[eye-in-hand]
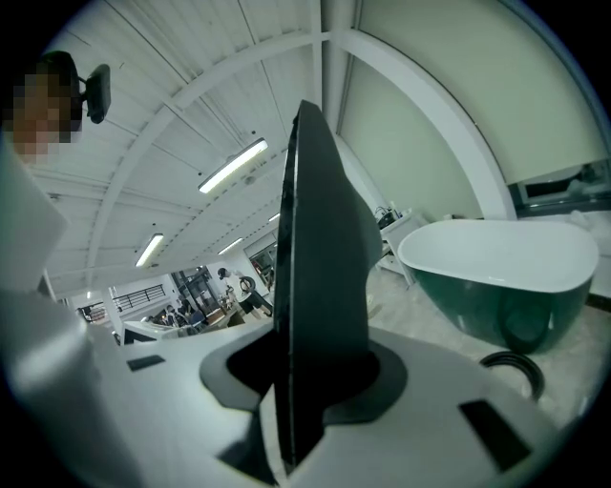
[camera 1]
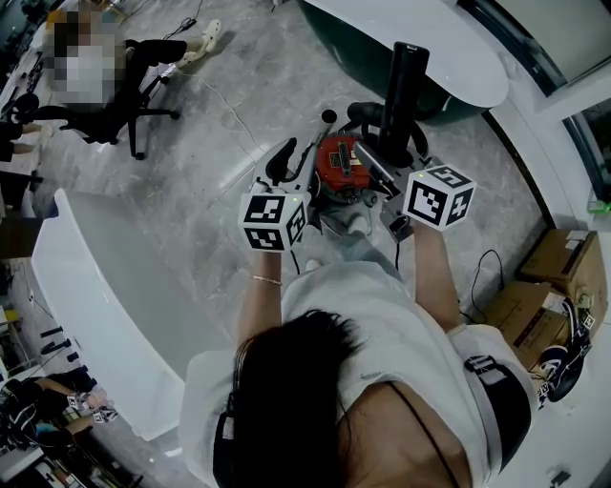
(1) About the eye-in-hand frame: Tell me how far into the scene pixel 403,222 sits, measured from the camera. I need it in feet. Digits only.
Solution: 4.9
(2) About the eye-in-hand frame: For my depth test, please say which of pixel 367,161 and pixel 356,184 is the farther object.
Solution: pixel 356,184
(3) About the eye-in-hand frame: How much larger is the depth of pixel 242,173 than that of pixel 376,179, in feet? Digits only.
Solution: 1.3
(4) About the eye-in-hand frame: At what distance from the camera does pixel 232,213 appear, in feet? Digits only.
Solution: 11.9
